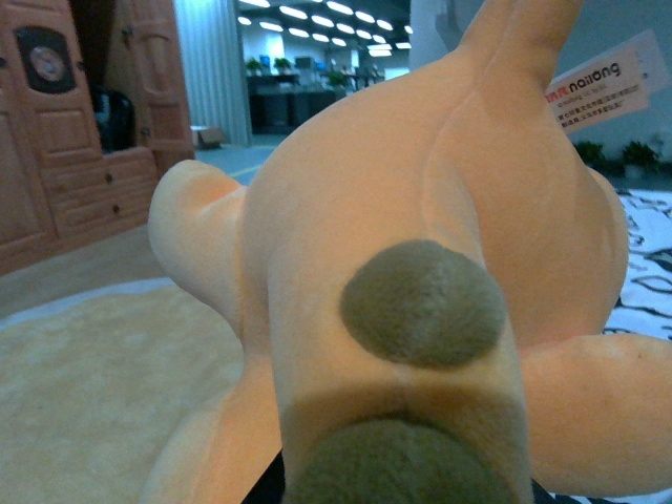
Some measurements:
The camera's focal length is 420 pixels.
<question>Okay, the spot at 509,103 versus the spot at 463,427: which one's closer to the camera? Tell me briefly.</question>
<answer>The spot at 463,427, it seems.</answer>
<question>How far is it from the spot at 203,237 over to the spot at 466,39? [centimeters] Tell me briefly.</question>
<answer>Around 9.8cm, point to point.</answer>
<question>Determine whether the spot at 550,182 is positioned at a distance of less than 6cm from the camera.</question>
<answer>No.</answer>
